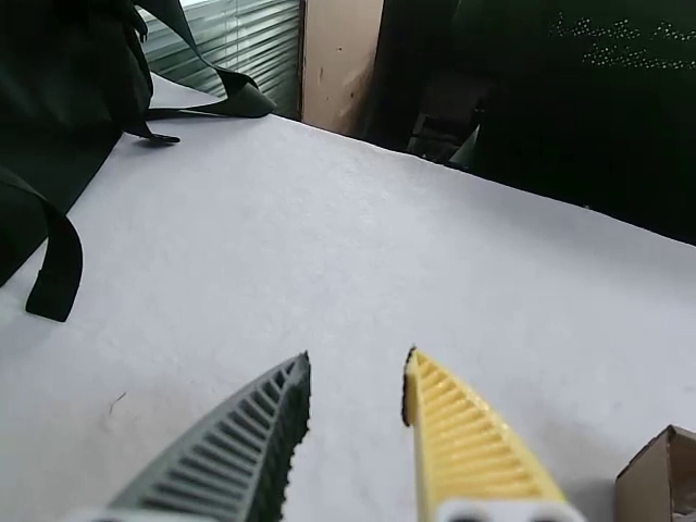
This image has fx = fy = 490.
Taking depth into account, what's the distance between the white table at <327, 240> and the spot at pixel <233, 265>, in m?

0.074m

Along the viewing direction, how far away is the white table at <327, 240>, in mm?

373mm

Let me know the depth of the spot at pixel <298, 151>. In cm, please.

46.9cm

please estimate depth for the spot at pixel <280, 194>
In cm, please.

41.1cm

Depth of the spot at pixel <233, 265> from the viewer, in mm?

340mm

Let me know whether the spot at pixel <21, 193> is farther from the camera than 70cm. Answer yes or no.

No

